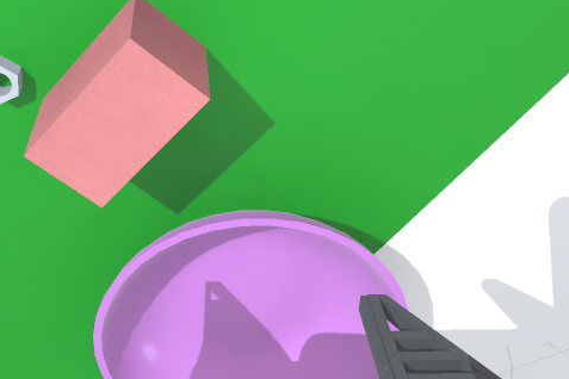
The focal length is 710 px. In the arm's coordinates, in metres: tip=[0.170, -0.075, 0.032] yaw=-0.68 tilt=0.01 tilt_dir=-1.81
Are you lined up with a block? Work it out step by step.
Block: pixel (119, 101)
Going straight down, the gripper lands at: (148, 123)
Error right in the image ≈ -0.007 m
Error up in the image ≈ 0.007 m
Image right, in the arm's axes = (cos(yaw), sin(yaw)) = (cos(-0.68), sin(-0.68)) = (0.778, -0.629)
Image up, in the arm's axes = (-sin(yaw), cos(yaw)) = (0.629, 0.778)
Move = error right × image right + error up × image up = -0.007 × (0.778, -0.629) + 0.007 × (0.629, 0.778) = (-0.001, 0.010) m
New position = tip + move = (0.170, -0.075) + (-0.001, 0.010) = (0.169, -0.065) m
Length of the move = √((-0.001)² + 0.010²) = 0.010 m
Lined up (within 0.02 m)? 0.010 < 0.02, so yes
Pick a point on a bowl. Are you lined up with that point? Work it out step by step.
Bowl: pixel (242, 303)
Going straight down, the gripper lands at: (148, 123)
Error right in the image ≈ 0.033 m
Error up in the image ≈ -0.102 m
Image right, in the arm's axes = (cos(yaw), sin(yaw)) = (cos(-0.68), sin(-0.68)) = (0.778, -0.629)
Image up, in the arm's axes = (-sin(yaw), cos(yaw)) = (0.629, 0.778)
Move = error right × image right + error up × image up = 0.033 × (0.778, -0.629) + (-0.102) × (0.629, 0.778) = (-0.038, -0.100) m
New position = tip + move = (0.170, -0.075) + (-0.038, -0.100) = (0.132, -0.175) m
Length of the move = √((-0.038)² + (-0.100)²) = 0.107 m
Lined up (within 0.02 m)? 0.107 ≥ 0.02, so no
